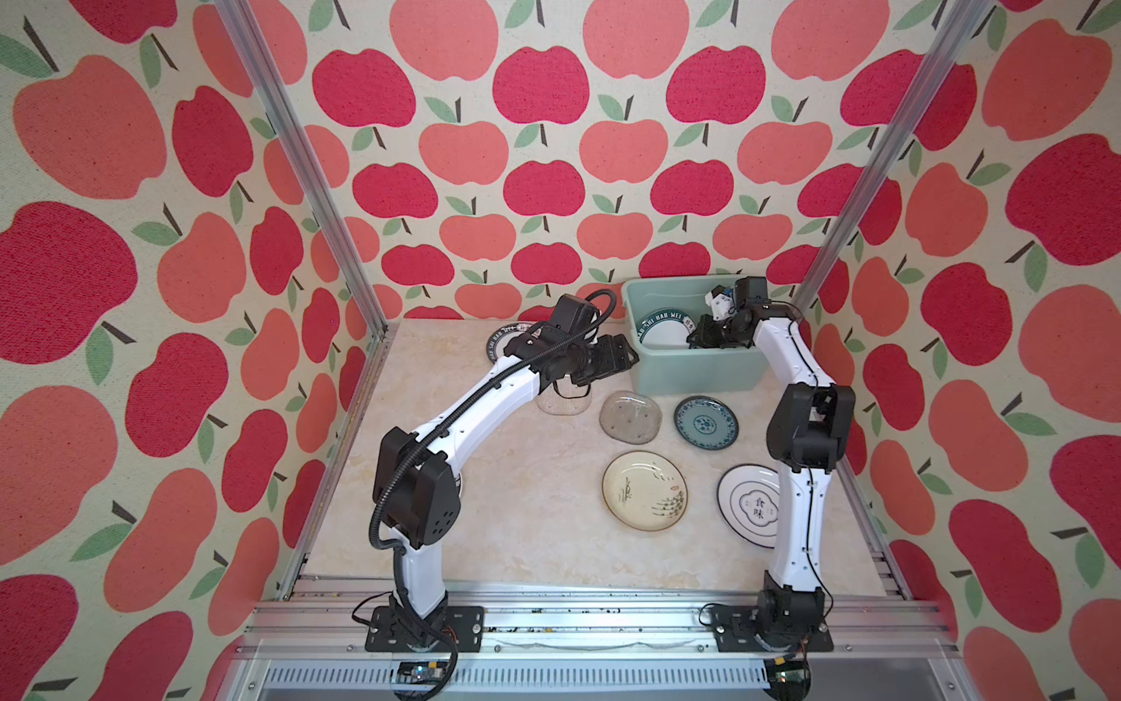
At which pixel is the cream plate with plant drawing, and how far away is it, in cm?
(644, 491), 92.2 cm
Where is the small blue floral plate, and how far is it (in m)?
(709, 424), 1.023 m
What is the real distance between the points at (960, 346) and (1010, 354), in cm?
8.0
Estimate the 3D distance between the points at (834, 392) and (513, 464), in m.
0.64
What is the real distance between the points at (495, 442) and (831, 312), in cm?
89.6
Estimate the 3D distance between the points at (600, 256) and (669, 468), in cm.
55.6
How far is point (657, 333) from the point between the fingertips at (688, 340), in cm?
8.8
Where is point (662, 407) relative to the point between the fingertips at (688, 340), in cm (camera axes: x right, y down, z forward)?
-6.0, 16.5, 1.2
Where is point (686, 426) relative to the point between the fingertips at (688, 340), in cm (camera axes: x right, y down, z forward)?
-1.3, 20.6, -2.8
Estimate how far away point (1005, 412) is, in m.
0.65
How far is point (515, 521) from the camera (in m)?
0.89
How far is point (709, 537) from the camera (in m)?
0.86
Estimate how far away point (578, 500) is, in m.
0.91
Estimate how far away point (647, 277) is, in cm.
113.3
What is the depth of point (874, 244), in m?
0.93
